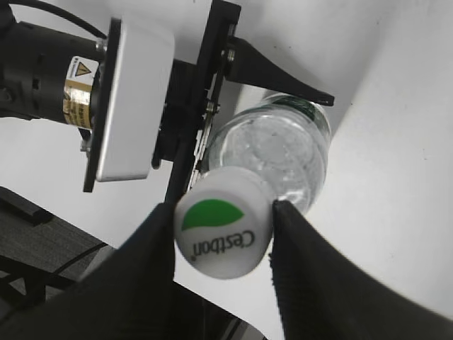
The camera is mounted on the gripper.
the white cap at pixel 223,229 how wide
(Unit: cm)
3.1cm.
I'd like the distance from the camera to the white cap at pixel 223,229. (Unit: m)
0.106m.
